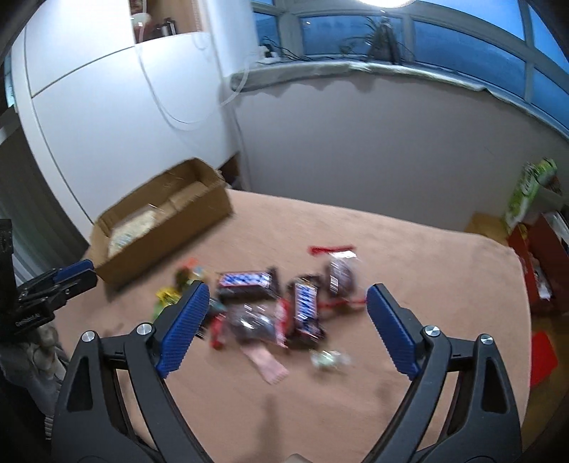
Q1. Depth-wise, how much farther is the point at (203, 224) than the pink slip seen at (269, 365)?
A1. approximately 14.4cm

Q2. camera to the point at (312, 393) distance pls
A2. approximately 16.0cm

Q3. Which lies at a shorter distance from the camera: the small pale wrapper seen at (329, 359) or the point at (314, 255)?
A3. the small pale wrapper seen at (329, 359)

Q4. Along the viewing direction, how far away is the point at (436, 192)?
A4. approximately 61.5cm

Q5. Estimate how far from the lens the point at (393, 189) is.
A5. approximately 68.7cm

